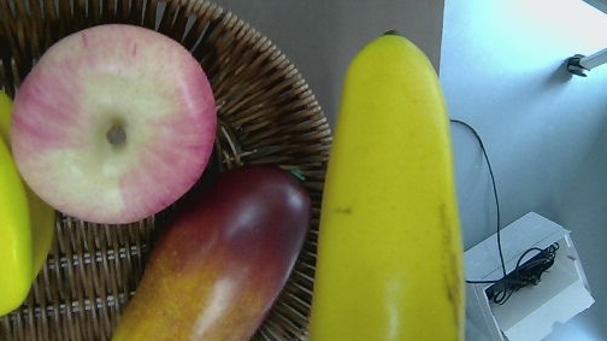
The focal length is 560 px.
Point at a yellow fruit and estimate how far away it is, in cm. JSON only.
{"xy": [389, 300], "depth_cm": 12.4}
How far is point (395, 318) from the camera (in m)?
0.122
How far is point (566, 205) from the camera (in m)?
1.388
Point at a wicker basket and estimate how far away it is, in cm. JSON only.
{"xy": [0, 23], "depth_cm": 24.7}
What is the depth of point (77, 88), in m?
0.215
